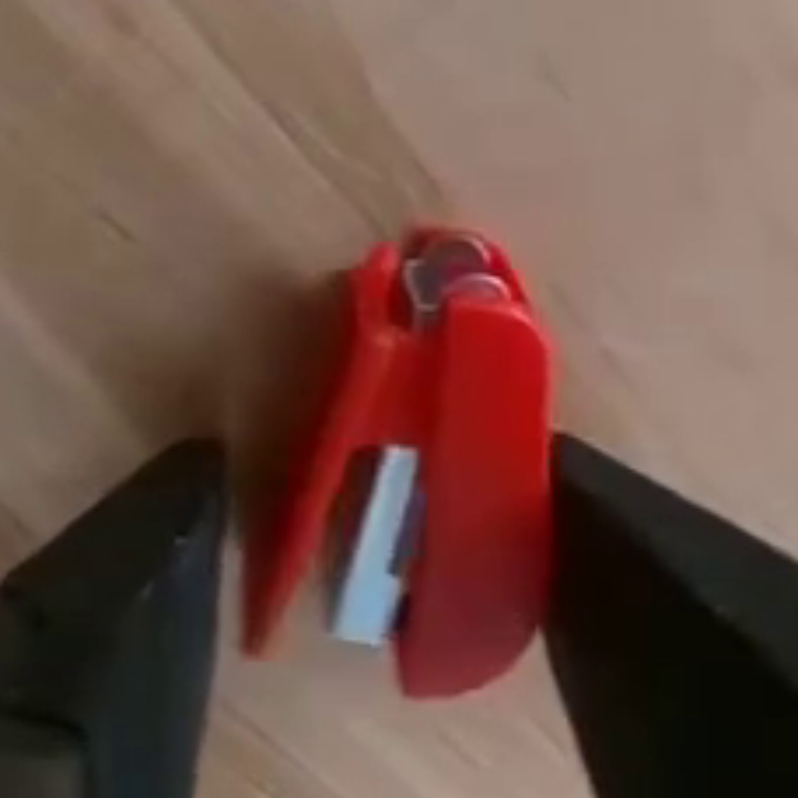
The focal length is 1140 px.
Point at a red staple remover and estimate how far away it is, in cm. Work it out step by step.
Location: (442, 386)
Edges: (383, 637), (489, 241)
Size in pixels = sqrt((489 - 383)^2 + (637 - 241)^2) = 410 px
Real size ≈ 3.6 cm
Distance = focal length * real size / size in pixels = 1140 * 3.6 / 410 = 10.0 cm
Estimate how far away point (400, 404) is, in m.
0.095
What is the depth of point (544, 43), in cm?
9.9
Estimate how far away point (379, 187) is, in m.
0.103
